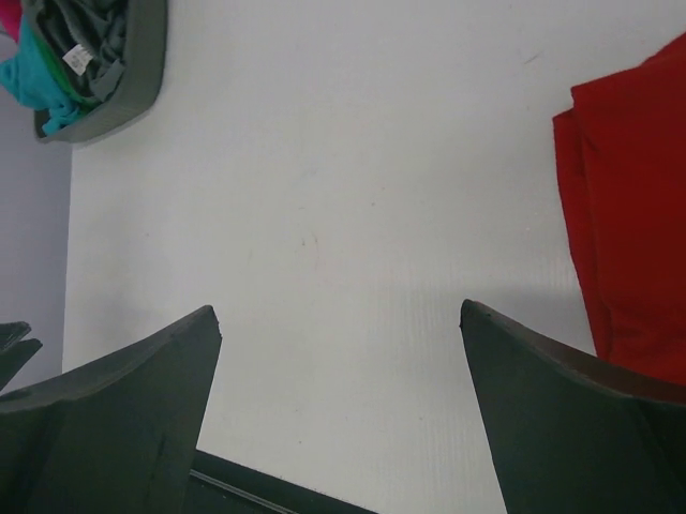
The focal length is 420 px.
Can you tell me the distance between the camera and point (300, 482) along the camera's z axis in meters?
0.404

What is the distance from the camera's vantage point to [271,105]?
46.7 centimetres

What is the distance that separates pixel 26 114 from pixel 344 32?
2.408ft

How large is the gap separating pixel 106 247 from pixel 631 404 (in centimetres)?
75.3

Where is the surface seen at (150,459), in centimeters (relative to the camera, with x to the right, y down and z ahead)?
(-4.4, 4.5, 9.4)

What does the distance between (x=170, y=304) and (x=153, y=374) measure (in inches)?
19.49

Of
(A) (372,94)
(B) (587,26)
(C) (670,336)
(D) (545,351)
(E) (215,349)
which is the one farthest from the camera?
(A) (372,94)

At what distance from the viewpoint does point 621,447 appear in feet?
0.209

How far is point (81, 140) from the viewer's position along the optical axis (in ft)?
2.370

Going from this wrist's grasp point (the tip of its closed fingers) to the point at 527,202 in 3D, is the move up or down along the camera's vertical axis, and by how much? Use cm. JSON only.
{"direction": "up", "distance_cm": 6.2}

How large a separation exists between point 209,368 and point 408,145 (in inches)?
11.04

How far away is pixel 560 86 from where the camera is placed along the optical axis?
0.289 metres

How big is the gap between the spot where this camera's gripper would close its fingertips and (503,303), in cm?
19.3

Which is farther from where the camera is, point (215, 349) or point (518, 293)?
point (518, 293)

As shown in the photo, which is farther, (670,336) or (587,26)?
(587,26)

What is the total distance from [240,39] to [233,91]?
6.7cm

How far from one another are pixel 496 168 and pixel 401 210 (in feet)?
0.282

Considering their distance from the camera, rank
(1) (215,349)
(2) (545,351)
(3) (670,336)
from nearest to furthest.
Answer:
1. (2) (545,351)
2. (1) (215,349)
3. (3) (670,336)

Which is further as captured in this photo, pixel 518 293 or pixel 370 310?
pixel 370 310

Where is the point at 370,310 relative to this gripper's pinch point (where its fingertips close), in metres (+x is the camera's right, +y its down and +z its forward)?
(0.025, 0.024, 0.227)

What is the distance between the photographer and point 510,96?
1.015 feet

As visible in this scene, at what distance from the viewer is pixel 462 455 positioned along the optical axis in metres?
0.316

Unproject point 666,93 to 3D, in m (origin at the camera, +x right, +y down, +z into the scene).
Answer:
(0.178, -0.094, 0.224)

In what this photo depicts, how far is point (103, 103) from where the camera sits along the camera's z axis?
55.6cm

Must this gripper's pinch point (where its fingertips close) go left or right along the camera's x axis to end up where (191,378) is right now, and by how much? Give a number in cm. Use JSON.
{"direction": "left", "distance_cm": 4.3}

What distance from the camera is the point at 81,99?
0.552 m

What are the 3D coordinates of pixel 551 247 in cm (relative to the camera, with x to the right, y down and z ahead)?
(14.4, -1.2, 28.5)
